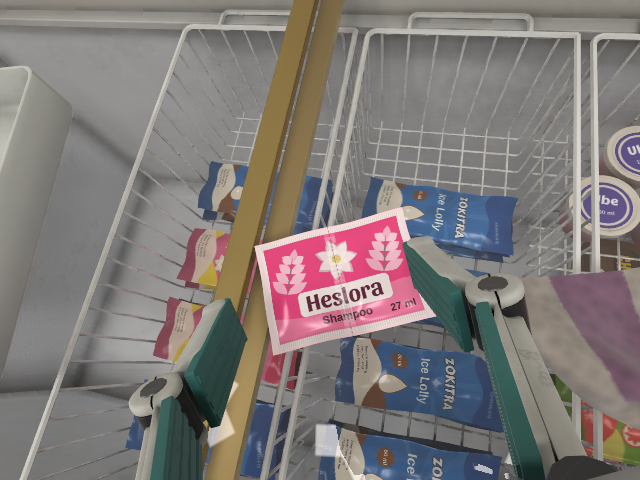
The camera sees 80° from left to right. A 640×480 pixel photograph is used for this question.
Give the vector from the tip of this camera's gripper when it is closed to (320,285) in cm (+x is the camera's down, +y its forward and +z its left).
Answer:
(0.1, 8.5, 0.1)

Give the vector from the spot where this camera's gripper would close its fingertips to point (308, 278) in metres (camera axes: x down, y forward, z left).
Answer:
(-0.004, 0.087, 0.010)

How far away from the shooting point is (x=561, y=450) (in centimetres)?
7.1

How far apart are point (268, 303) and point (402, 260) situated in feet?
0.309

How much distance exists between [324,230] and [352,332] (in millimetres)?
72

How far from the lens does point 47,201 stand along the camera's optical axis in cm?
32.7

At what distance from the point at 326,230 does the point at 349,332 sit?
72 mm

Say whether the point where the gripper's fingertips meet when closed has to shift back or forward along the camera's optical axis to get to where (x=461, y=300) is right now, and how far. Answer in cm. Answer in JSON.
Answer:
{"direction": "back", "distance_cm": 4.5}

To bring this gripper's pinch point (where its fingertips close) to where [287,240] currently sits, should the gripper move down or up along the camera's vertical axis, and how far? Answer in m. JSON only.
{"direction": "up", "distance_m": 0.029}

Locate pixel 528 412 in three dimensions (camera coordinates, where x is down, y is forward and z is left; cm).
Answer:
(3.4, 7.4, -4.1)

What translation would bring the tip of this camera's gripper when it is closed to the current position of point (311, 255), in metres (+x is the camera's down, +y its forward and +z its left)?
(-0.019, 0.092, 0.008)

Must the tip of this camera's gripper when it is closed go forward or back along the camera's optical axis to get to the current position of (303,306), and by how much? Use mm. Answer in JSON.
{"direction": "forward", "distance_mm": 82}

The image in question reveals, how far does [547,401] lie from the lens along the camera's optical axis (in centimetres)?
8.2

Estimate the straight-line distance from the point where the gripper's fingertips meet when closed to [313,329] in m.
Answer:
0.083

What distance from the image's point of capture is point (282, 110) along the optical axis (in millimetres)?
305

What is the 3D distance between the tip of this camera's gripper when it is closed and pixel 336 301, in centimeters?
8.3

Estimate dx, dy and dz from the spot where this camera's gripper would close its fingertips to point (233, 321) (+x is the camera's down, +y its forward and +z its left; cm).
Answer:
(0.8, 0.7, 4.2)

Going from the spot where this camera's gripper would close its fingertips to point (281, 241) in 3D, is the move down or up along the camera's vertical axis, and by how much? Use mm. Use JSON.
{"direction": "up", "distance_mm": 29}

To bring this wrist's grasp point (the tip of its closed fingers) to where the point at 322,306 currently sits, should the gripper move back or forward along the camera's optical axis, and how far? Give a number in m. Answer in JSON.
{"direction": "forward", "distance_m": 0.080}

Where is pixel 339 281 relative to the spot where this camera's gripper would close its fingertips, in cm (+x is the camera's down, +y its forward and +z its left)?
(-0.2, 8.5, -1.1)
